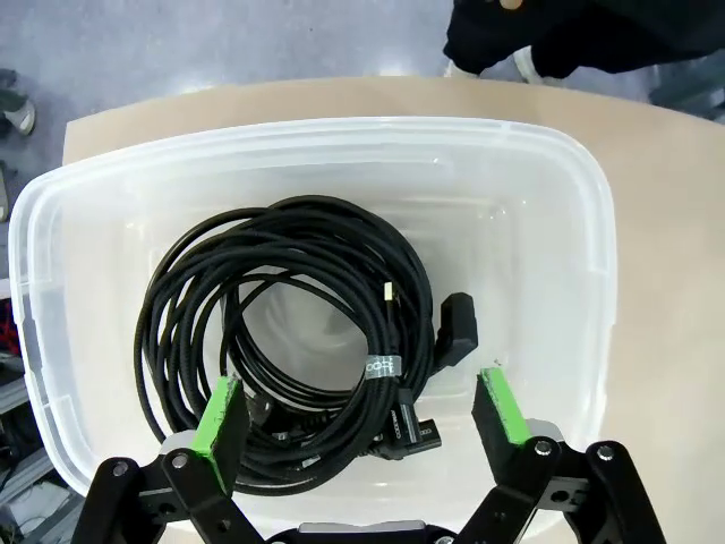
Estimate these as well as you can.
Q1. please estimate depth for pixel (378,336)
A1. 22.4 cm

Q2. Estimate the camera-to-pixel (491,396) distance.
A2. 12.0 cm

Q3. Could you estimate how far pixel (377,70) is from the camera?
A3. 111.7 cm

